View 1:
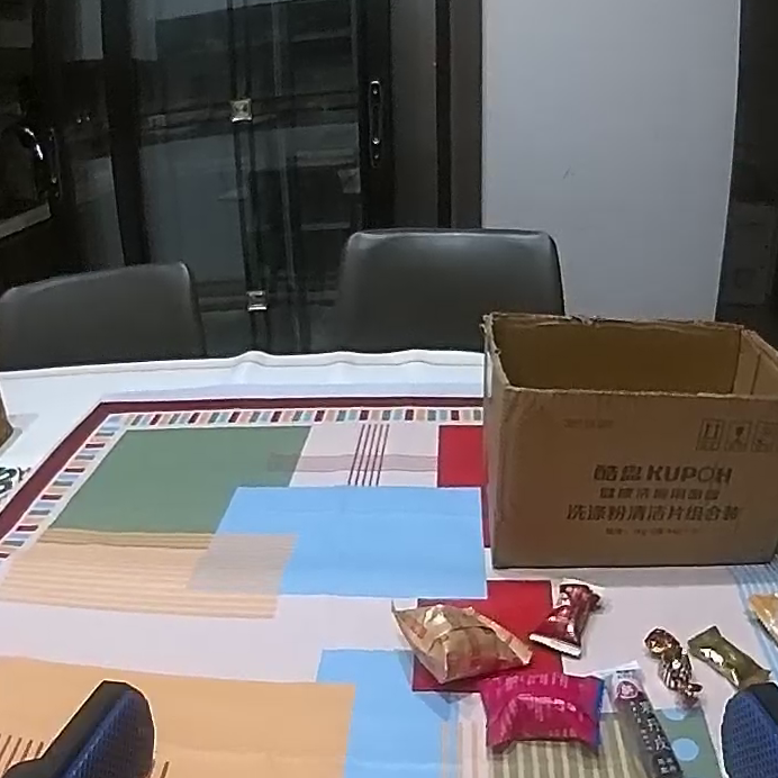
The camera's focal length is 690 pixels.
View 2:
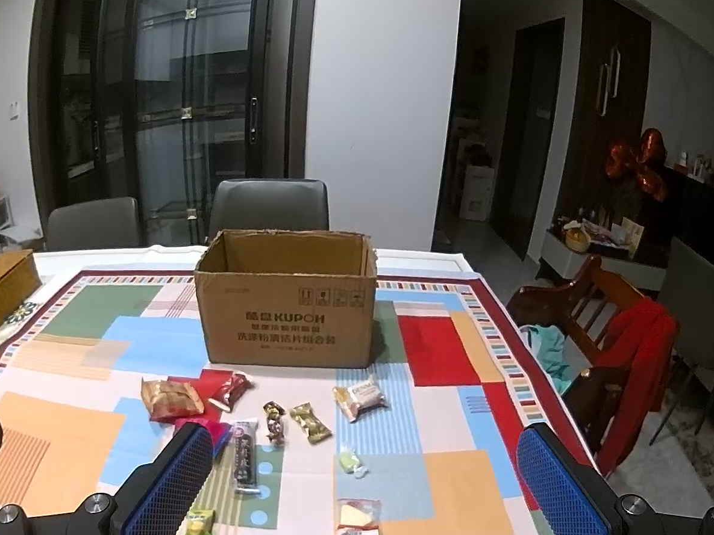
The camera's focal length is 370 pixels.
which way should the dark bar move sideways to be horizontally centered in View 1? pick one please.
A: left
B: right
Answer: A
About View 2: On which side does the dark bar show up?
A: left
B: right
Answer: A
